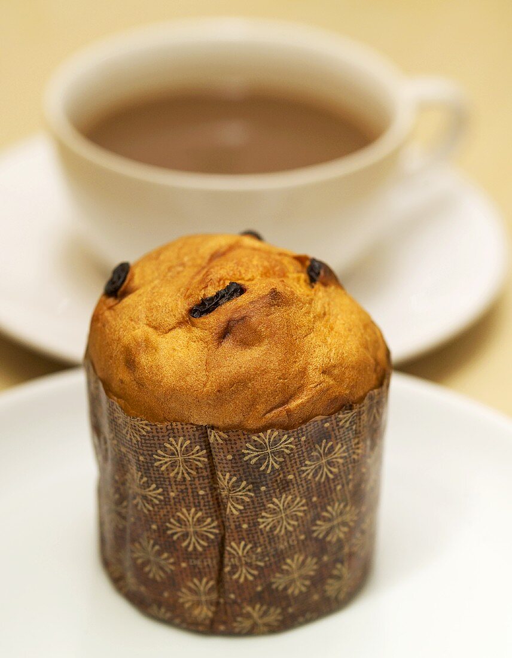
Query: What would you say the width of the mini panettone near (x=234, y=435) is?
Options: 9.5 cm | 6.2 cm
Result: 6.2 cm
Query: Work out how long the dark raisin near (x=217, y=299) is. Use cm.
Result: 1.3 cm
Query: Straight-line distance, the dark raisin near (x=217, y=299) to the patterned paper wrapper near (x=238, y=514)?
Options: 4.7 cm | 10.2 cm
Result: 4.7 cm
Query: What's the range from the camera to the dark raisin near (x=217, y=299)?
Options: 50.3 cm | 30.6 cm
Result: 30.6 cm
Query: check: width of the patterned paper wrapper near (x=238, y=514) < 4 cm?
Options: No | Yes
Result: No
